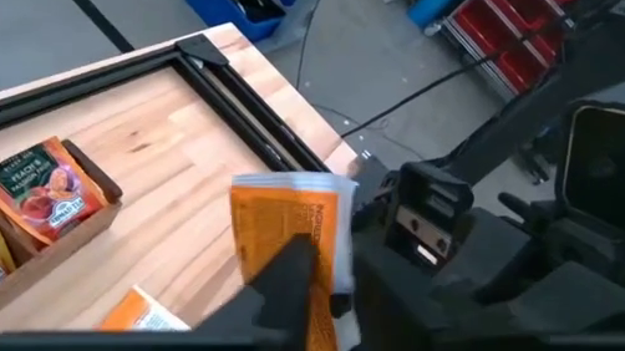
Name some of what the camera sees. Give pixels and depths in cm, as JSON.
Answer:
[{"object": "sachet", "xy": [285, 219], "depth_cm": 10.8}]

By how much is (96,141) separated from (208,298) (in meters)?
0.21

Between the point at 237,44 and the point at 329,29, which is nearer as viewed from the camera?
the point at 237,44

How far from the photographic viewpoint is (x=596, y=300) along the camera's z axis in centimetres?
11.4

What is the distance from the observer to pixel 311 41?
102.09 inches

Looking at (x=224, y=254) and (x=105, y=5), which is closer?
(x=224, y=254)

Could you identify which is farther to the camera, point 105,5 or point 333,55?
point 333,55

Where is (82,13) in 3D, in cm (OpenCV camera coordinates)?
(-94.6, -66.8, 161.6)

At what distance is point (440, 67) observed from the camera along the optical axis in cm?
374.9

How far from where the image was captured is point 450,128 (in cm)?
317.3

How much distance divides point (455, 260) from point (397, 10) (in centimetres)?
417.6

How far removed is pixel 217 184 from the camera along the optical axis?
497mm

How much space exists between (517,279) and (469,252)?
18 mm

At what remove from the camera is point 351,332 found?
10.6cm

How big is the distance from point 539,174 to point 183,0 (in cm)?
327.7

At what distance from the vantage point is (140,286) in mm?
376

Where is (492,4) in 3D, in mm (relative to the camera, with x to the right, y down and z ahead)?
(1644, -1568, 3776)

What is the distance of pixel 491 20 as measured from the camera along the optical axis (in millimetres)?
3835
